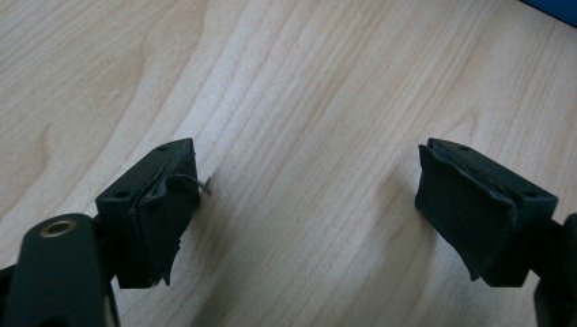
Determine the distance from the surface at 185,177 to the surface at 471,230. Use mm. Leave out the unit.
76
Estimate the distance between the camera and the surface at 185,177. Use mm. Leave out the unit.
83
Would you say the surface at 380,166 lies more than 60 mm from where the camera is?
yes
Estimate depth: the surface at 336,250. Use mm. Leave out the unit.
95
